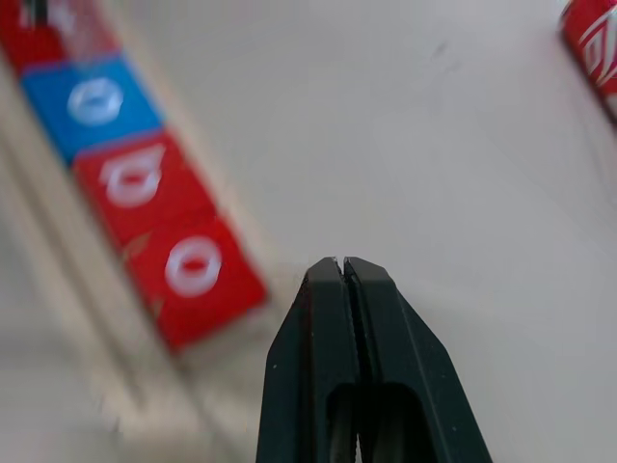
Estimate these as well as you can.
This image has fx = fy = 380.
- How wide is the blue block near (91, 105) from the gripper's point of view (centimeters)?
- roughly 3.0 centimeters
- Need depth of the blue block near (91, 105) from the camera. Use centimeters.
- roughly 11.4 centimeters
